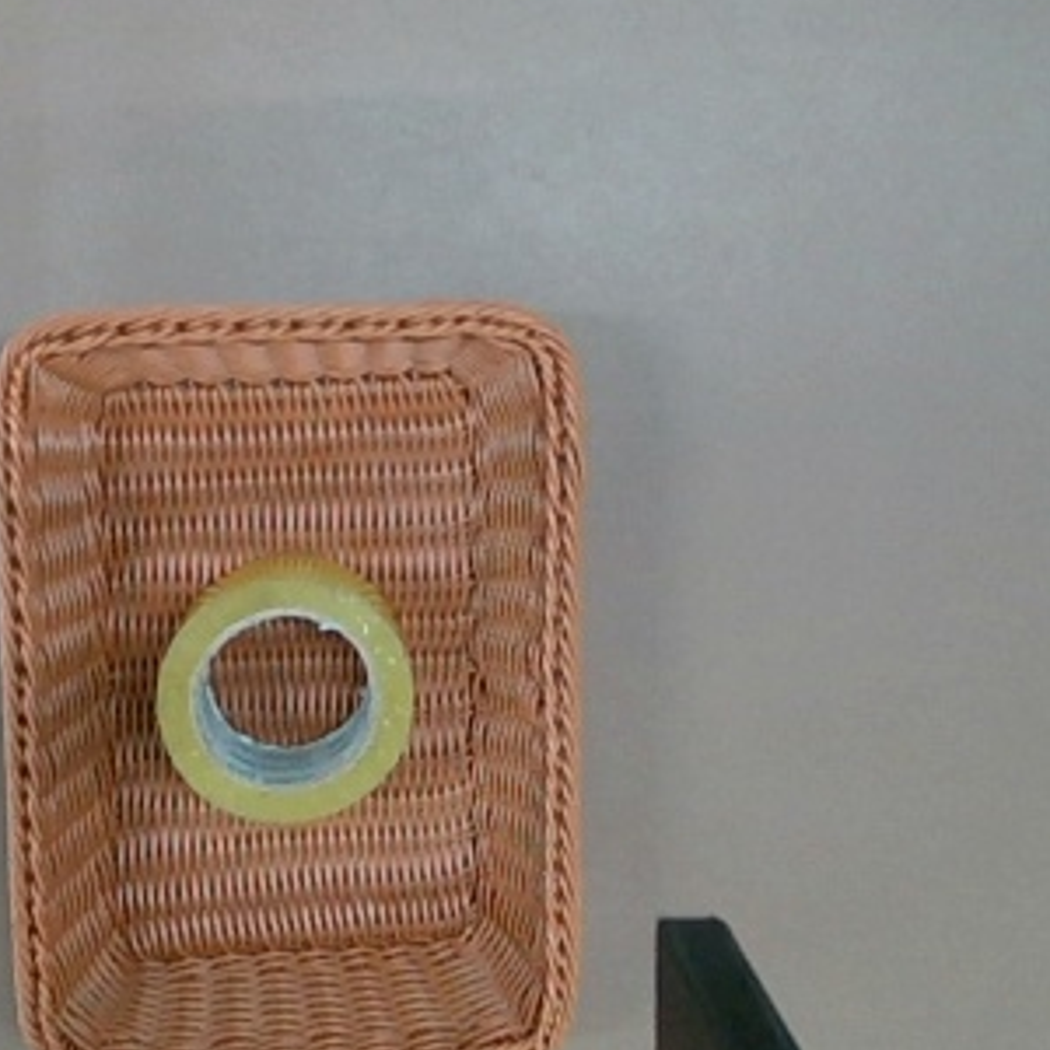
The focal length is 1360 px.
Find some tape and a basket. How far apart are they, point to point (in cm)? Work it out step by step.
Tape: pixel (250, 778), depth ~ 60.3 cm
Basket: pixel (390, 939), depth ~ 65.4 cm
Gap in the image plane ~ 11.1 cm
Depth gap = 65.4 - 60.3 = 5.1 cm
Distance = sqrt(gap in the image plane**2 + depth gap**2) = sqrt(11.1**2 + 5.1**2) = 12.2 cm
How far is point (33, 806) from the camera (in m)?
0.59
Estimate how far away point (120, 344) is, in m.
0.57
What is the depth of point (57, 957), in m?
0.61
